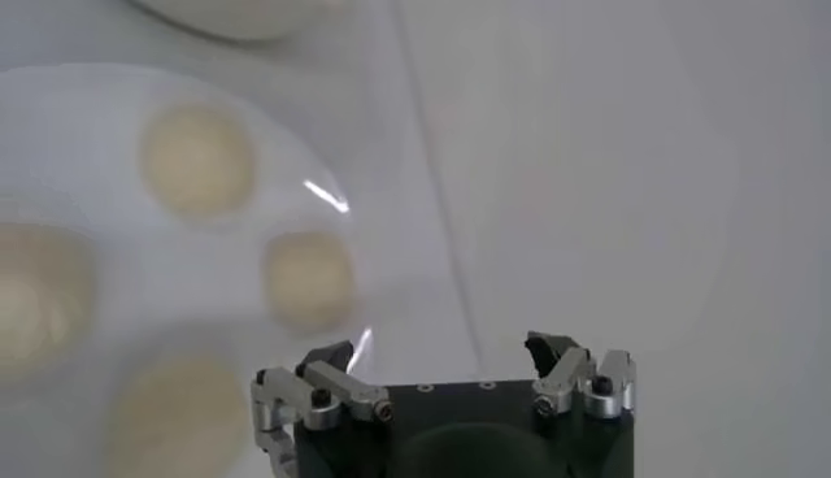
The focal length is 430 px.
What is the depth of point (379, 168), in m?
0.519
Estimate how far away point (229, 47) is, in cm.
39.4
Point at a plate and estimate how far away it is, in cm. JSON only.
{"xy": [105, 239], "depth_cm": 27.8}
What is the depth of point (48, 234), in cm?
25.4
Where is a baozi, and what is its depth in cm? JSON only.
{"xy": [308, 278], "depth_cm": 39.3}
